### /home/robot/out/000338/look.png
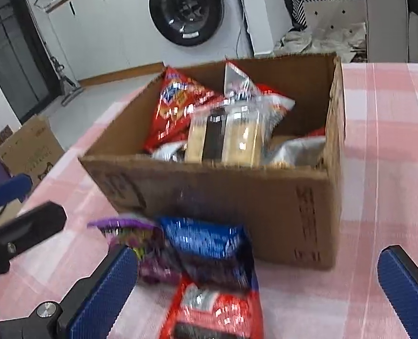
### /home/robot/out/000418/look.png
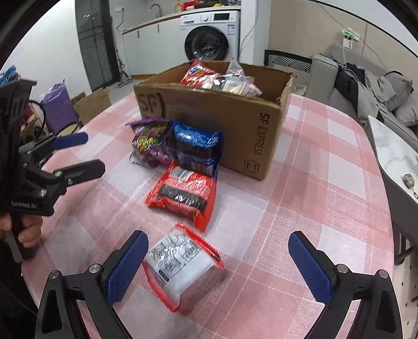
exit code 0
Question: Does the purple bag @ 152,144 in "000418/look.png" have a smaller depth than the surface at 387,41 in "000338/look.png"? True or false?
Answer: true

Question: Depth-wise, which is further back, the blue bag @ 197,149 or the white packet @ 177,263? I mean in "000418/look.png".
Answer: the blue bag

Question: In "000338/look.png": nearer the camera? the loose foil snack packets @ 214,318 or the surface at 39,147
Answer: the loose foil snack packets @ 214,318

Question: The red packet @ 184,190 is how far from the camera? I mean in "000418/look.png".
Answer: 18.9 centimetres

